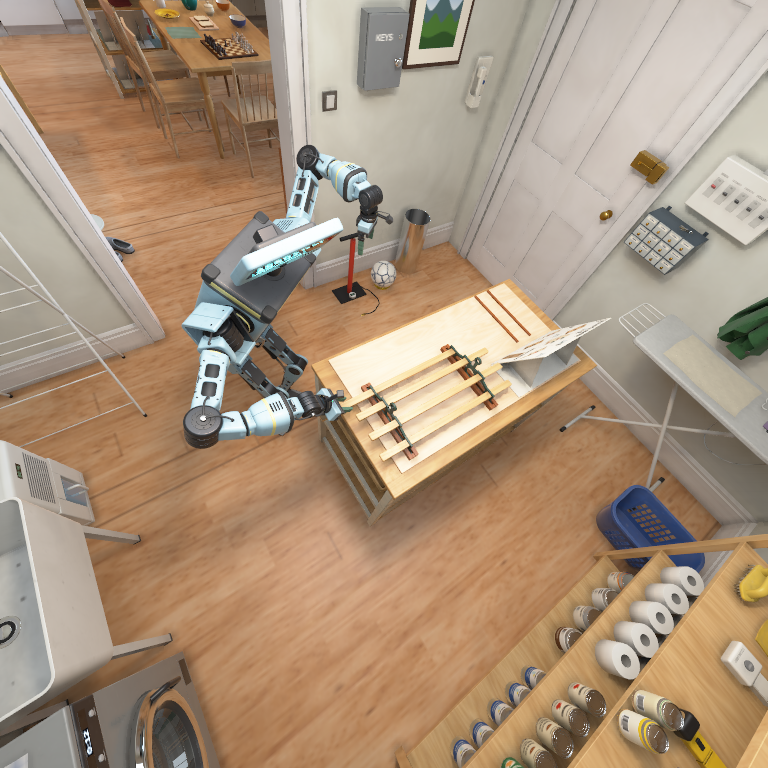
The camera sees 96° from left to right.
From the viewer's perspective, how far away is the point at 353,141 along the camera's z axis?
2040 millimetres

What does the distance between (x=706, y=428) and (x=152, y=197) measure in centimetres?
455.4

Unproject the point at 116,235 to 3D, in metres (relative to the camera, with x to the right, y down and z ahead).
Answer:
(-2.149, -1.193, 2.782)

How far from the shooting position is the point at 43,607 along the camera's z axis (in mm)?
952

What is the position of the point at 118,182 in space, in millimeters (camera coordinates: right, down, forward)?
(-2371, -1799, 3092)

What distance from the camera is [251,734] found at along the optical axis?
149.2cm

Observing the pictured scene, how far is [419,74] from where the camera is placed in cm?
194.6

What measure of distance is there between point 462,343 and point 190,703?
1.917 metres

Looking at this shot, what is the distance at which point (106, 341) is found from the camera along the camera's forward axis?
2151 mm

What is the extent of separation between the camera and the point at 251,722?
1.510 meters

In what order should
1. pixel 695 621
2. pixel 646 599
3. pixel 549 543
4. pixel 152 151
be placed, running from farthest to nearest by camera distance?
pixel 152 151 → pixel 549 543 → pixel 646 599 → pixel 695 621

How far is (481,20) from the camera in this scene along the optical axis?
1.902m

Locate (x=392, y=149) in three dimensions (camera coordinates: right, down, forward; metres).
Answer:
(0.055, -1.508, 2.227)

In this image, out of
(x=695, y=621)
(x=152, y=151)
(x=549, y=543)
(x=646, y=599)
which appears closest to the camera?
(x=695, y=621)

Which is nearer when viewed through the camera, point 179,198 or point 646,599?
point 646,599

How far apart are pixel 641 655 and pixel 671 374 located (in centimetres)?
121.8

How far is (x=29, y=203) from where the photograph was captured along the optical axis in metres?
1.464

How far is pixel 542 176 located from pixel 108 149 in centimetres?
390.7

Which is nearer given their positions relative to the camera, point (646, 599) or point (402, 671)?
point (646, 599)

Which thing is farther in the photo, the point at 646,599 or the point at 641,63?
the point at 641,63

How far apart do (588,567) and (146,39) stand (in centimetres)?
621.6

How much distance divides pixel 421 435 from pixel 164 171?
3672 mm

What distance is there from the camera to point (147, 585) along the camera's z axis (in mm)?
1696
